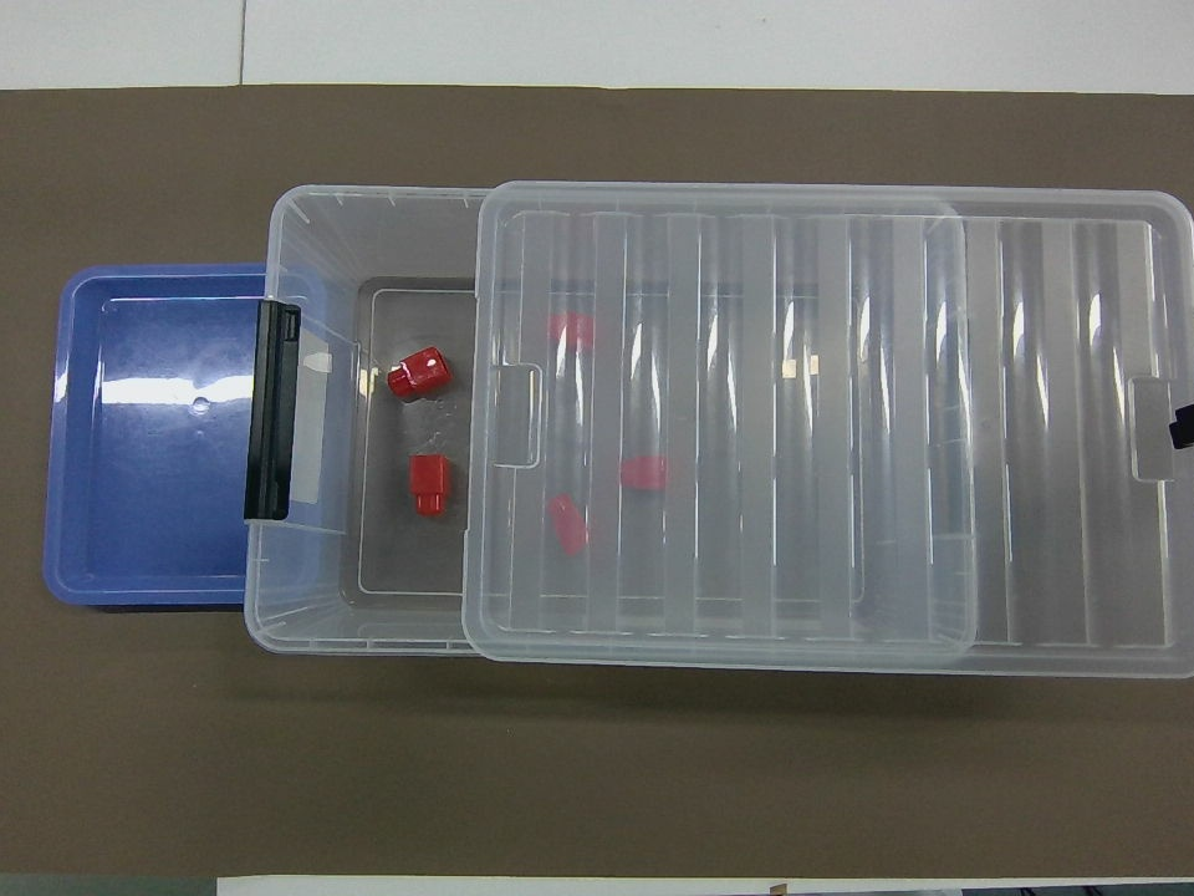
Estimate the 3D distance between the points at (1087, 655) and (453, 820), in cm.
57.4
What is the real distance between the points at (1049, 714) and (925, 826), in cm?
16.1
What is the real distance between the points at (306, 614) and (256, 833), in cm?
21.3
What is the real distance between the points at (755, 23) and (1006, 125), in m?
0.285
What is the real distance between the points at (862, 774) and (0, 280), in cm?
99.9
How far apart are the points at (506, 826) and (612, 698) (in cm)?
15.6
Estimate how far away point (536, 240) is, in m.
0.697
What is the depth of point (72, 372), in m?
0.842
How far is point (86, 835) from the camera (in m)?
0.810
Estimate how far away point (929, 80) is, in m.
0.904
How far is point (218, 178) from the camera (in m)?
0.887
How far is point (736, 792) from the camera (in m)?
0.816
